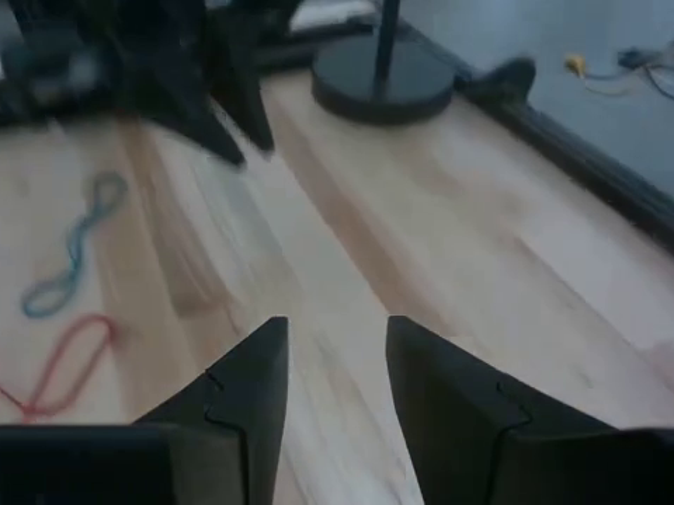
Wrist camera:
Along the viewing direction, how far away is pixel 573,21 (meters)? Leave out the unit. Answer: 2.986
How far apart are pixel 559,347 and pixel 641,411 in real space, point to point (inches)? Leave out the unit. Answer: 2.1
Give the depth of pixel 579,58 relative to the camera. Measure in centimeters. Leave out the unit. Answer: 266.9
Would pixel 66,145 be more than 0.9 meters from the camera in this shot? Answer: No
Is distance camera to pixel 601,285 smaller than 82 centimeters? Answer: Yes
